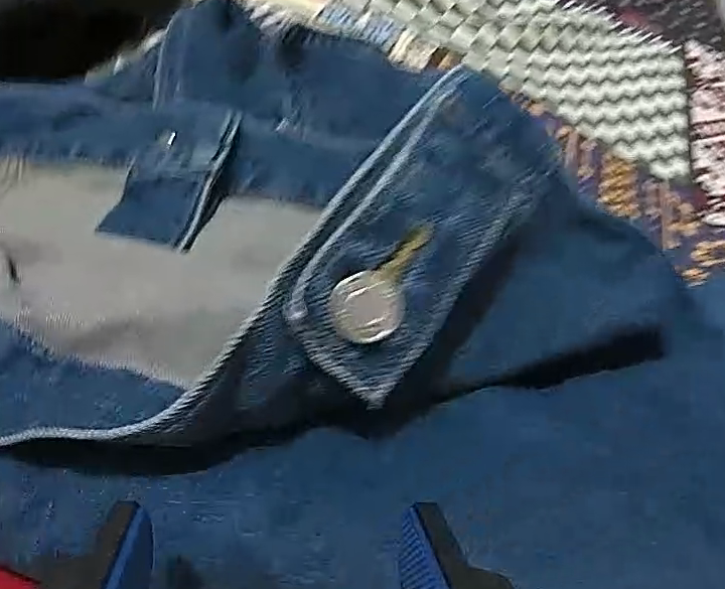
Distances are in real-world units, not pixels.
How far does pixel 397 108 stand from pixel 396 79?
0.063ft

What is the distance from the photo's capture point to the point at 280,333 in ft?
0.463

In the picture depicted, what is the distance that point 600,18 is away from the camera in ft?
1.605

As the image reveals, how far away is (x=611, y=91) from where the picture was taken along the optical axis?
0.431 m

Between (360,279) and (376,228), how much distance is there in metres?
0.013

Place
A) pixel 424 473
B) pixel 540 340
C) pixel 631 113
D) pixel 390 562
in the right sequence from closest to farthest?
pixel 390 562 < pixel 424 473 < pixel 540 340 < pixel 631 113

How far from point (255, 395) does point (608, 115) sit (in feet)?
1.220

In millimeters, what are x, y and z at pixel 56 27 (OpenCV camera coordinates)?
(-174, -165, 315)

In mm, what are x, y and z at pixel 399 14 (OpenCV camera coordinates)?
(30, -188, 390)

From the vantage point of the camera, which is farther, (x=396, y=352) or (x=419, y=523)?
(x=396, y=352)

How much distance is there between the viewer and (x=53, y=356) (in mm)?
170

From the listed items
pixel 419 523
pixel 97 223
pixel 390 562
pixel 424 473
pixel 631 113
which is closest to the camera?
pixel 419 523

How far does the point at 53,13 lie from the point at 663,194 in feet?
1.255

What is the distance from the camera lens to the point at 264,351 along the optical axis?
14.1 centimetres

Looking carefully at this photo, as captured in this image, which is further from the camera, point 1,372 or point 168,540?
point 1,372

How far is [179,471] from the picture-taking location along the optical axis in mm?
145

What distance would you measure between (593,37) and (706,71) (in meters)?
0.118

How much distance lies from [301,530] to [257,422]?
30 mm

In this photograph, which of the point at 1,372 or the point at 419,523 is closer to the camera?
the point at 419,523

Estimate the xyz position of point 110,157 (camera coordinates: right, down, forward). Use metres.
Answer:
(-0.116, -0.067, 0.271)

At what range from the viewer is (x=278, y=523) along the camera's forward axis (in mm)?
135

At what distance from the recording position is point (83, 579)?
0.256ft

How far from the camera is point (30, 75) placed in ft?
1.072
